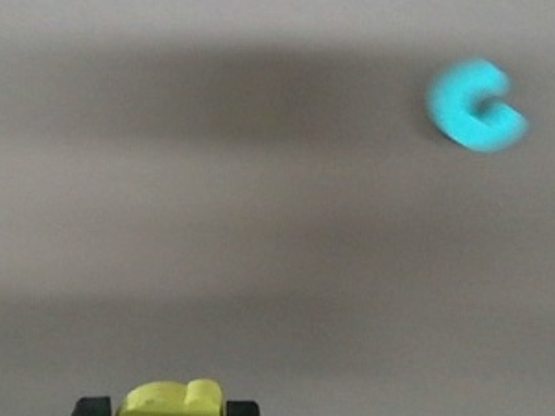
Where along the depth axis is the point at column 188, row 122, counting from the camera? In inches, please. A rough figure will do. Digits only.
9
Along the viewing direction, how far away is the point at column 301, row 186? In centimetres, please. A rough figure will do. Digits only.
23
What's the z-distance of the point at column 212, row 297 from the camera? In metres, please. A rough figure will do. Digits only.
0.24
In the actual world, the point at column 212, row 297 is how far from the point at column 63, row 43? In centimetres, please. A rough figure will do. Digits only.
10
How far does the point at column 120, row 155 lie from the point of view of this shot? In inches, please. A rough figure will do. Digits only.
9
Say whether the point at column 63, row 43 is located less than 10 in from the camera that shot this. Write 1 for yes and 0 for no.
1
